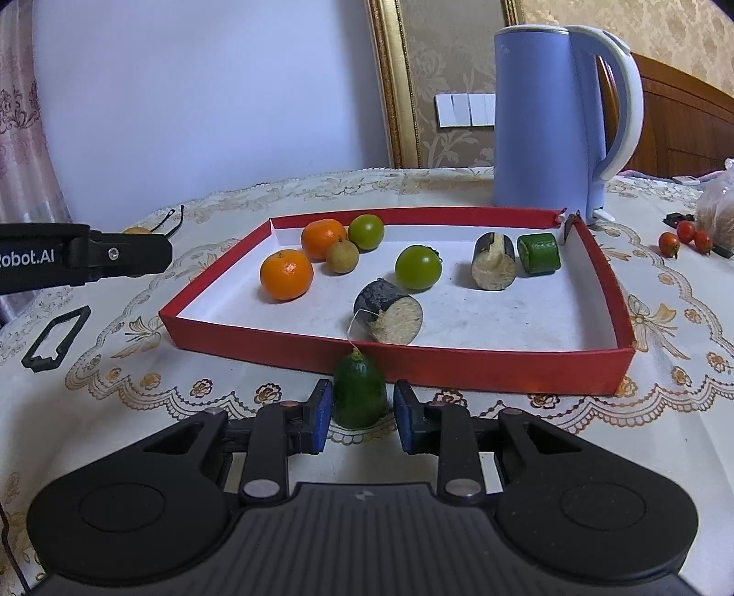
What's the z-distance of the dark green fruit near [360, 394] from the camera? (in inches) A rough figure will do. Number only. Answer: 6
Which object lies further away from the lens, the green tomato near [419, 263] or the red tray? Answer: green tomato
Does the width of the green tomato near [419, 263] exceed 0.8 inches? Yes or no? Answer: Yes
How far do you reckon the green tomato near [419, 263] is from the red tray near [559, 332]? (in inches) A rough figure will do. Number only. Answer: 4
